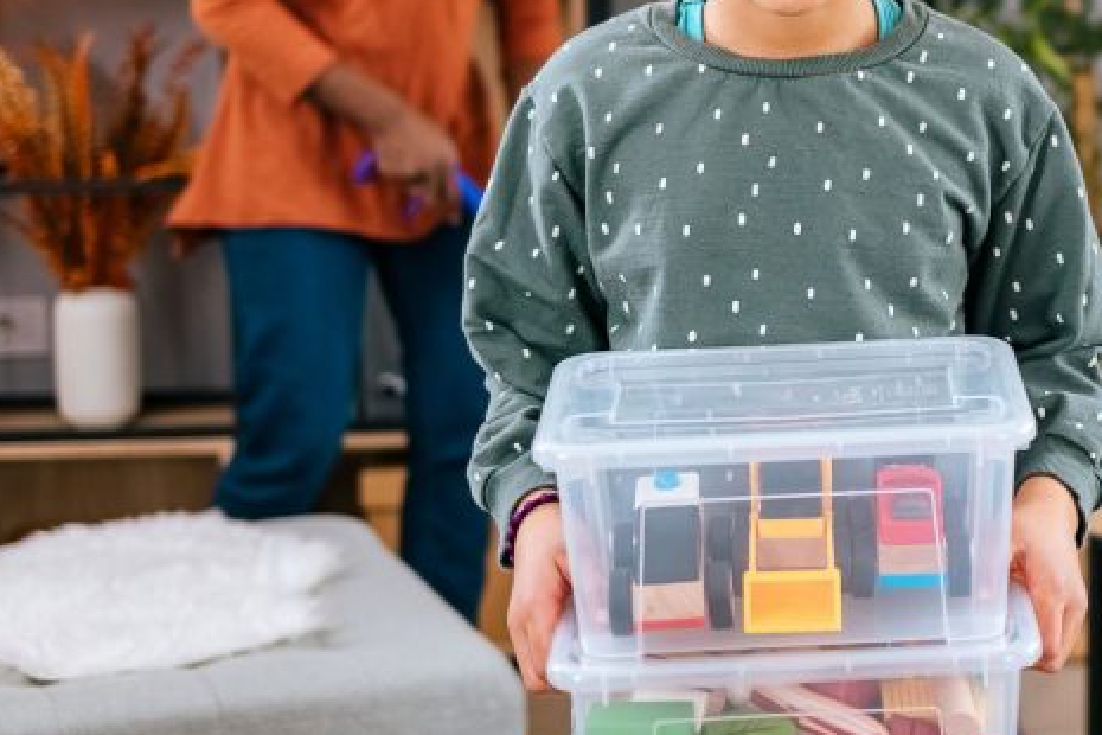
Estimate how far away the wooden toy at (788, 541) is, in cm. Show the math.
Edge pixels: (821, 458), (826, 636)
Actual span ≈ 8.3 cm
Apparent span = √((826 - 821)² + (636 - 458)²) = 178 px
Focal length ≈ 2350 px
Distance = focal length × actual span / apparent span = 2350 × 8.3 / 178 = 109.6 cm
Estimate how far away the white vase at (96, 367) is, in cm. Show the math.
Edge pixels: (95, 287), (99, 431)
Actual span ≈ 21.9 cm
Apparent span = √((99 - 95)² + (431 - 287)²) = 144 px
Distance = focal length × actual span / apparent span = 2350 × 21.9 / 144 = 357.4 cm
